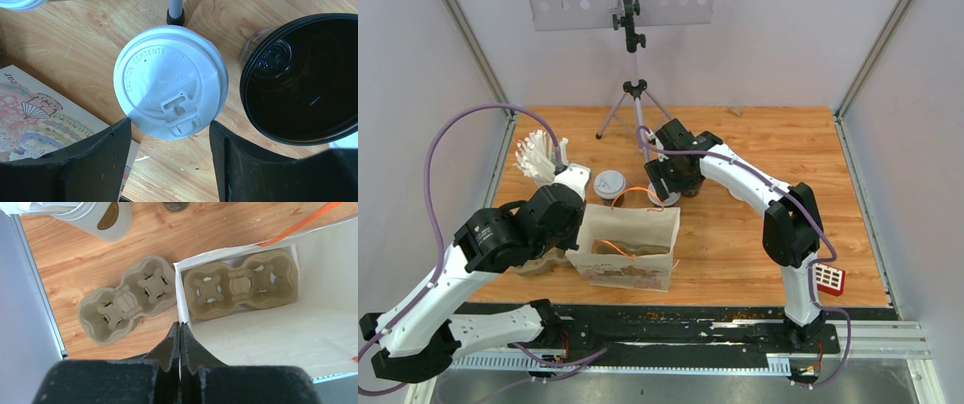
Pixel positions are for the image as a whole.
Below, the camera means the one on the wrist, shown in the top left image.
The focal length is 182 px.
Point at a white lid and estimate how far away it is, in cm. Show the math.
Location: (171, 81)
Edge pixels: (136, 36), (206, 126)
Apparent size = sqrt((206 - 136)^2 + (126 - 36)^2) = 114 px
Physical size ≈ 8.2 cm
Depth = focal length * physical size / apparent size = 182 * 8.2 / 114 = 13.1 cm
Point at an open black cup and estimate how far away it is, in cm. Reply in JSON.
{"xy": [300, 80], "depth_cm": 18.1}
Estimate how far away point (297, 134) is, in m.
0.14
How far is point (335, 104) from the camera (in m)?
0.14
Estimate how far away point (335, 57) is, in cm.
14.3
